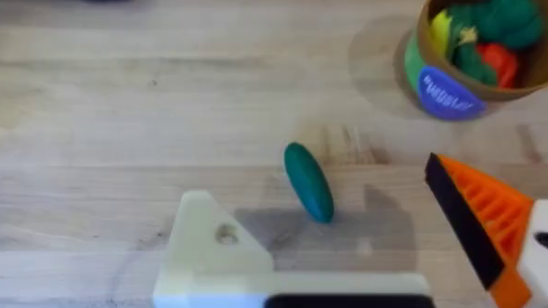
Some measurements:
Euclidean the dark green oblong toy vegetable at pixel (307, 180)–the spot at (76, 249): 0.252 metres.
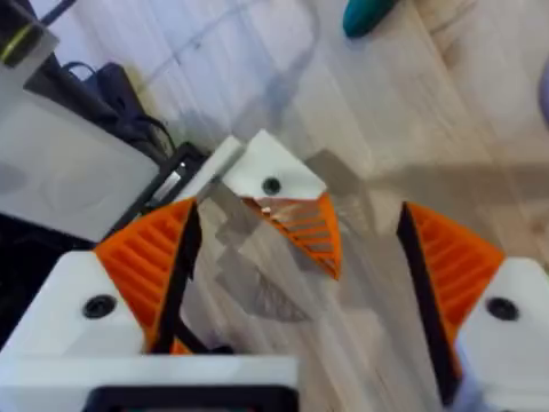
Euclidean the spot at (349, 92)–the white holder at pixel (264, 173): 0.191 metres.
